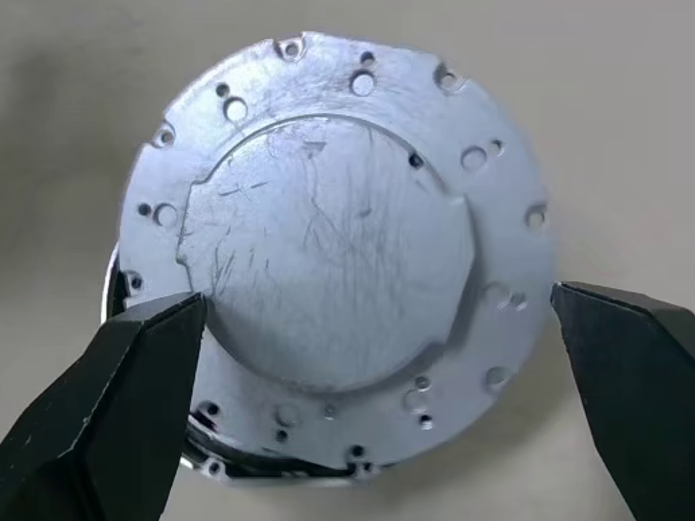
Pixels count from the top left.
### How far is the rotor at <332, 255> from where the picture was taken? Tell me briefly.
I'd estimate 3.8 in.

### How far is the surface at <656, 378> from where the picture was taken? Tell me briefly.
I'd estimate 3.0 in.

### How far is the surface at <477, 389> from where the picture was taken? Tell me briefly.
I'd estimate 3.9 in.

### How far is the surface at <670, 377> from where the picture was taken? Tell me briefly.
I'd estimate 2.9 in.

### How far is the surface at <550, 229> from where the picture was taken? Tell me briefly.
I'd estimate 3.9 in.

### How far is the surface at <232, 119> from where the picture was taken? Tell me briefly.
I'd estimate 4.0 in.

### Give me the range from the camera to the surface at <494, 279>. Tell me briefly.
About 3.9 in from the camera.

